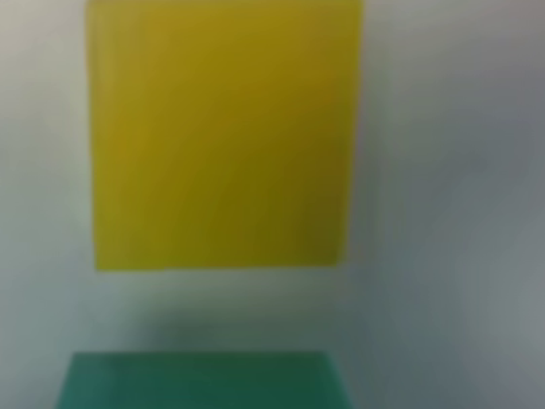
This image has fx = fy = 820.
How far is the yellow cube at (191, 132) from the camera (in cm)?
12.3
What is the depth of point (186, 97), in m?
0.12
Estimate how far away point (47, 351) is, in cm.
17.2
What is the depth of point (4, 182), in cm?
16.0
